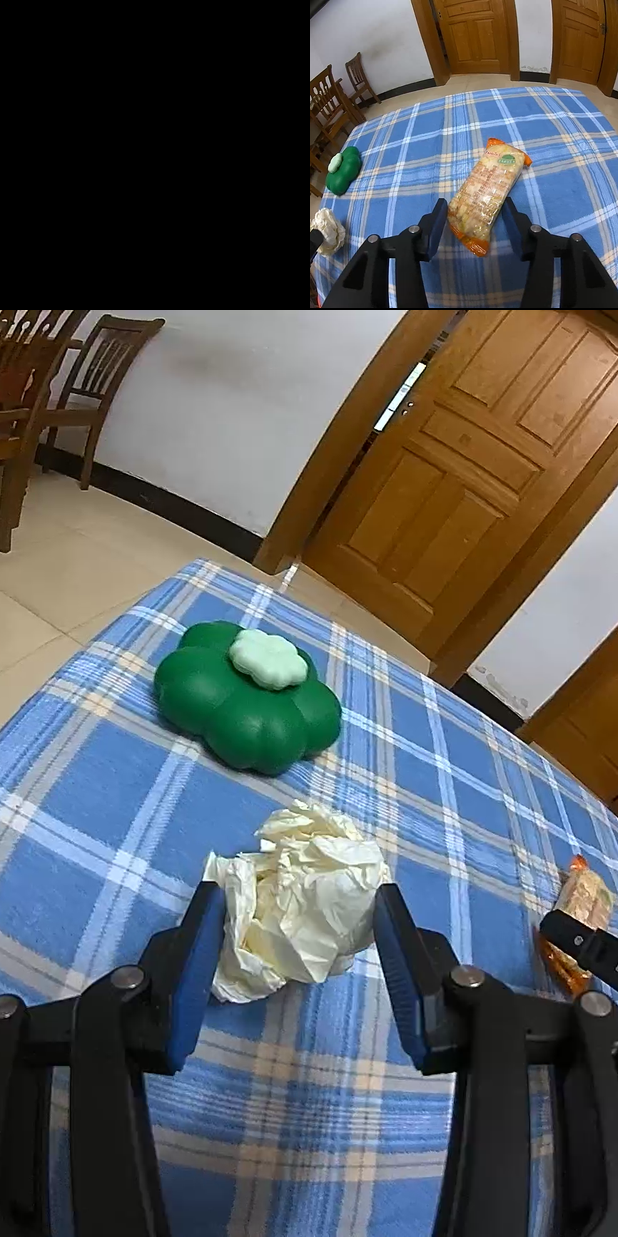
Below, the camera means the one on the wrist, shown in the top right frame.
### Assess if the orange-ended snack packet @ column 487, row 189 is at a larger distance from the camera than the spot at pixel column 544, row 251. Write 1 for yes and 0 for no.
1

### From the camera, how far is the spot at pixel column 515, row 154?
Roughly 13.2 cm from the viewpoint.

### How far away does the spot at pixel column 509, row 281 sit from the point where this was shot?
About 7.7 cm from the camera.

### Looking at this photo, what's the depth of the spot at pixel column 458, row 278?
The depth is 8.7 cm.

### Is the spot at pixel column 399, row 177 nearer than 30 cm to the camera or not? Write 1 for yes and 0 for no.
1

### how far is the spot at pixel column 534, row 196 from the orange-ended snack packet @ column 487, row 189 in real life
I'd say 4.6 cm.

